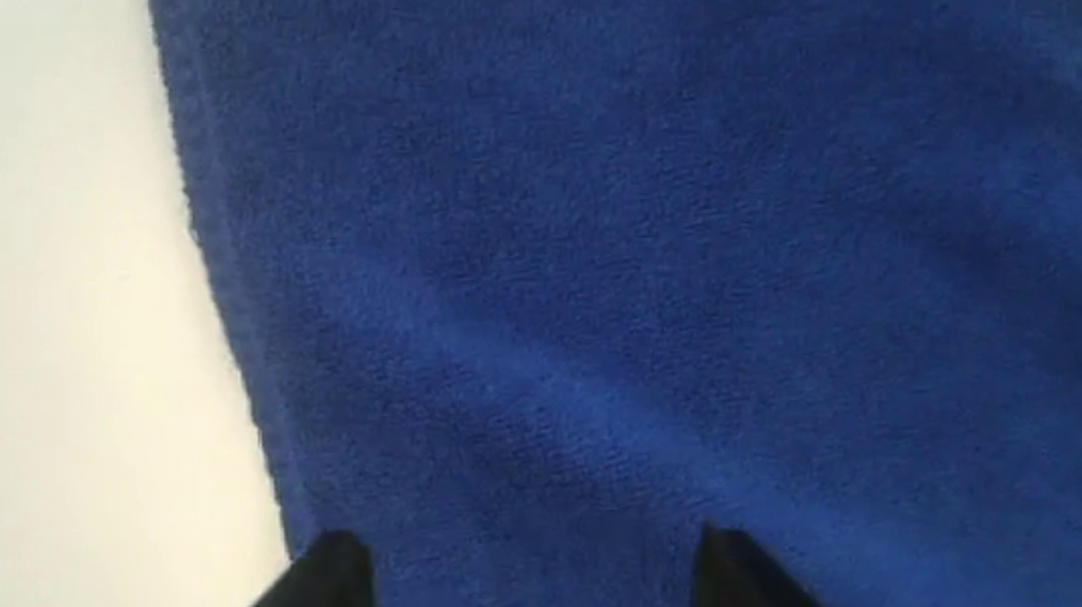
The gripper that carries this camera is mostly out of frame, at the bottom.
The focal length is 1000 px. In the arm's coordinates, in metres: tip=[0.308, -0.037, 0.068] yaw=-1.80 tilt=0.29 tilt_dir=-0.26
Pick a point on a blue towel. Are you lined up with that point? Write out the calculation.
Blue towel: at (628, 220)
Where the gripper would land: (525, 501)
Gap right in the image ≈ 0.017 m
Gap up in the image ≈ 0.048 m
Image right, in the arm's axes = (cos(yaw), sin(yaw)) = (cos(-1.80), sin(-1.80)) = (-0.227, -0.974)
Image up, in the arm's axes = (-sin(yaw), cos(yaw)) = (0.974, -0.227)
Move = gap right × image right + gap up × image up = 0.017 × (-0.227, -0.974) + 0.048 × (0.974, -0.227) = (0.043, -0.027) m
Goal = tip + move = (0.308, -0.037) + (0.043, -0.027) = (0.351, -0.064) m
Distance to move = √(0.043² + (-0.027)²) = 0.051 m
Lined up (within 0.02 m)? 0.051 ≥ 0.02, so no
